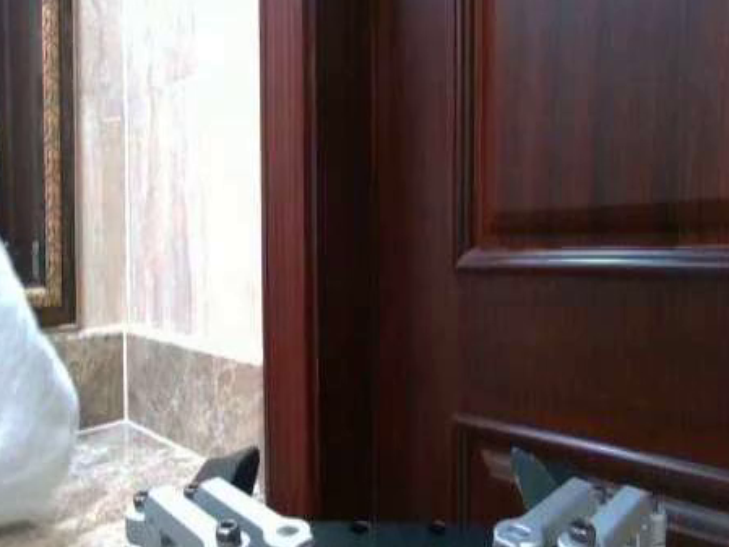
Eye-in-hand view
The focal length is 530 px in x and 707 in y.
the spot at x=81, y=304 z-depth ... 84 cm
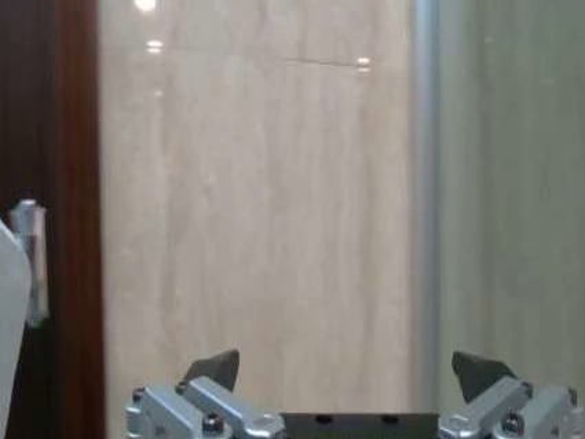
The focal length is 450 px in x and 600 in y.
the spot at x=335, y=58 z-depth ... 75 cm
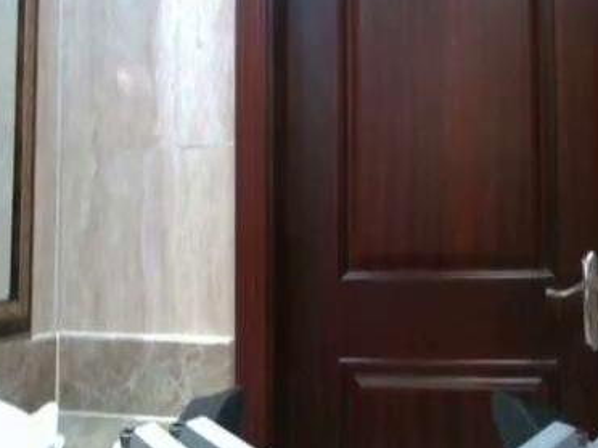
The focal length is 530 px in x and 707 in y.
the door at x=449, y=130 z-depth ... 108 cm
